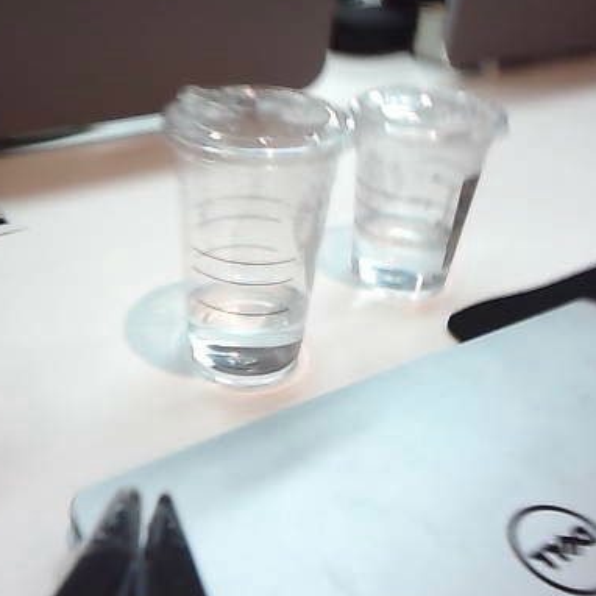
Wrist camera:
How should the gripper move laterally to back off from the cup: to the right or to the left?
Left.
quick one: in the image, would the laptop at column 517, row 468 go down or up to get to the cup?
Up.
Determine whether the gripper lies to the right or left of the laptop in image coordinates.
Left.
